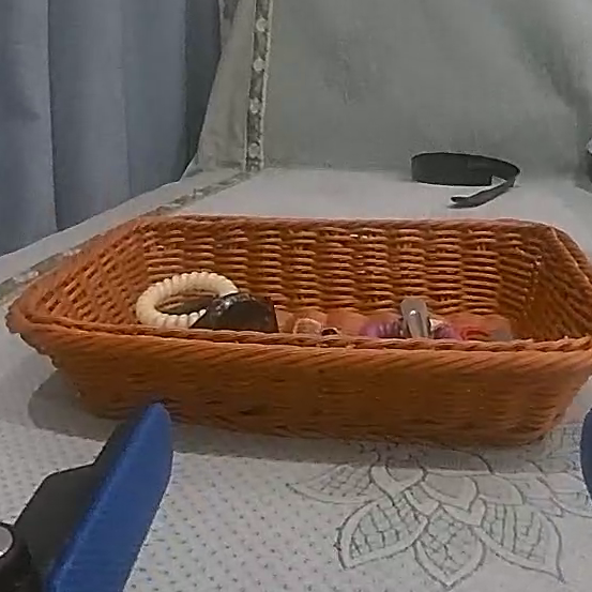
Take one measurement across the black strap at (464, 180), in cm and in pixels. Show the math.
Real size ≈ 17.4 cm
Edge pixels: (413, 180), (516, 180)
Size in pixels = 516 − 413 = 103 px
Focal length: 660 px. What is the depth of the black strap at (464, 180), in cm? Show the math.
Distance = focal length × real size ÷ size in pixels = 660 × 17.4 ÷ 103 = 111.5 cm
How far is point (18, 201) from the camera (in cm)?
79.2
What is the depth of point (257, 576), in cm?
20.9
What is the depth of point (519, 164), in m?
1.178
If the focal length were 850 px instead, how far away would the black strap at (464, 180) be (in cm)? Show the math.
Distance = focal length × real size ÷ size in pixels = 850 × 17.4 ÷ 103 = 143.6 cm
